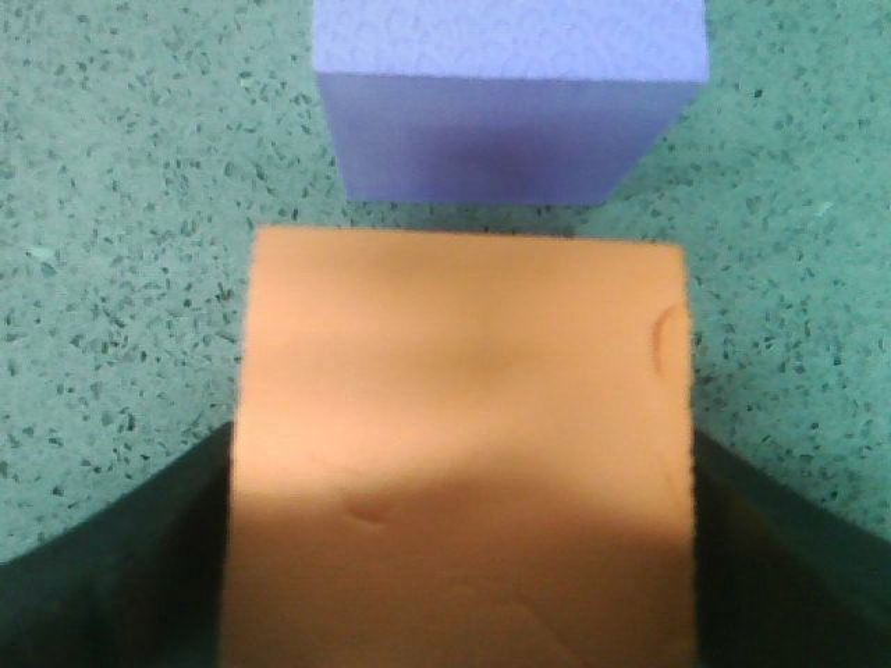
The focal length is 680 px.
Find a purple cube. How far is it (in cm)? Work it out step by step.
Position in the image: (460, 100)
Edge pixels: (323, 102), (688, 102)
Size in the image = 688 - 323 = 365 px
Real size ~ 6.0 cm
Depth = focal length * real size / size in the image = 680 * 6.0 / 365 = 11.2 cm
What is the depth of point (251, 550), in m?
0.083
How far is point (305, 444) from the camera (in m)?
0.085
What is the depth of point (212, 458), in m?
0.096
